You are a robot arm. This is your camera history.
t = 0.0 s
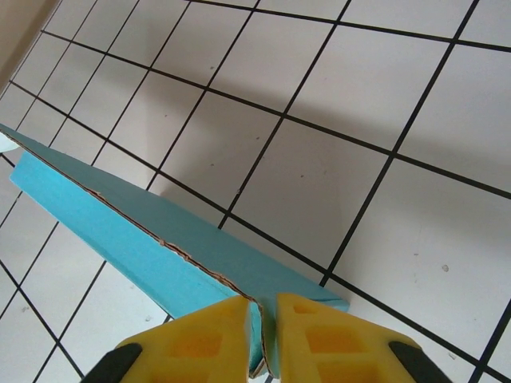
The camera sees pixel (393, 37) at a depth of 0.259 m.
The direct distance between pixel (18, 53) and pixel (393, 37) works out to 0.625 m.
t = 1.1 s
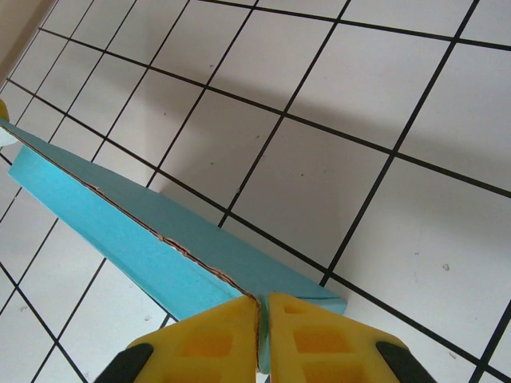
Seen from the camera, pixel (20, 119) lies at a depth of 0.467 m.
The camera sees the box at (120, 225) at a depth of 0.143 m.
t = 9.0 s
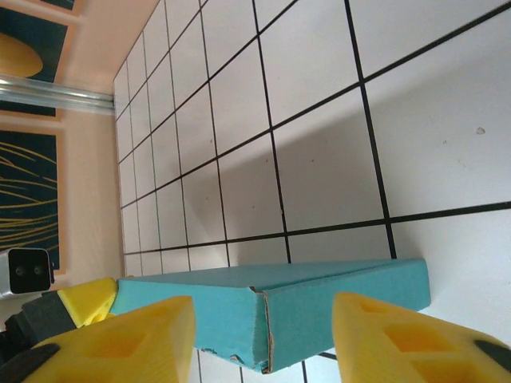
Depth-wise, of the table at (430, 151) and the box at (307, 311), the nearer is the box.
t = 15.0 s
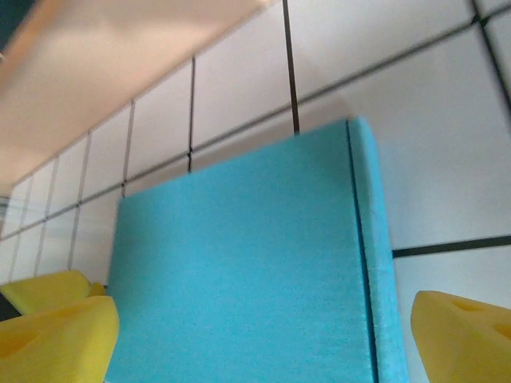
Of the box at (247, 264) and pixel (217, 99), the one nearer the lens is the box at (247, 264).
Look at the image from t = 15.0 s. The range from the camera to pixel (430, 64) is 0.153 m.
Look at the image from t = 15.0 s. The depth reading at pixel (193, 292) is 0.177 m.
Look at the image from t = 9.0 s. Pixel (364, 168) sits 0.225 m from the camera.
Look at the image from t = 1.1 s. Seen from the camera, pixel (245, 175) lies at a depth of 0.280 m.
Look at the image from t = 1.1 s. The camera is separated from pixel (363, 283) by 0.216 m.
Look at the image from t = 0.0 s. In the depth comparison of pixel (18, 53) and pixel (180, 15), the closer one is pixel (180, 15).
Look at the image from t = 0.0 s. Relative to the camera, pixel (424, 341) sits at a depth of 0.193 m.
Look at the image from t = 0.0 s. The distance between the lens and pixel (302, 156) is 0.263 m.
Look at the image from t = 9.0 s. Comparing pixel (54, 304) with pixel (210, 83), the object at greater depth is pixel (210, 83).
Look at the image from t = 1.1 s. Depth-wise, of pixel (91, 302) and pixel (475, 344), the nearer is pixel (475, 344).
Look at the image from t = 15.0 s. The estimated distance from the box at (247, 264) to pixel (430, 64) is 0.133 m.
